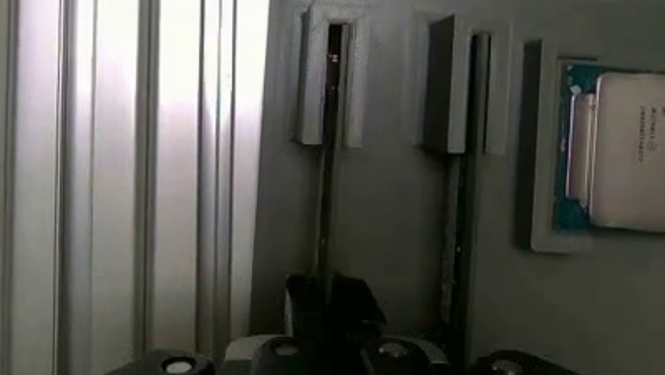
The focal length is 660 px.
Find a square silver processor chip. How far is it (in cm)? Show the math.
Pixel: (652, 151)
Endpoints: (650, 230), (659, 73)
Size in the image = √((659 - 650)² + (230 - 73)²) = 157 px
Actual size ≈ 4.2 cm
Distance = focal length · actual size / size in the image = 660 · 4.2 / 157 = 17.7 cm
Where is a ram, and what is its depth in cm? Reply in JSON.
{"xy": [329, 148], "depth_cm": 17.2}
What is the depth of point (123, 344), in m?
0.19
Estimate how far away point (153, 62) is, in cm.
19.0
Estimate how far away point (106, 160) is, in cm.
18.8
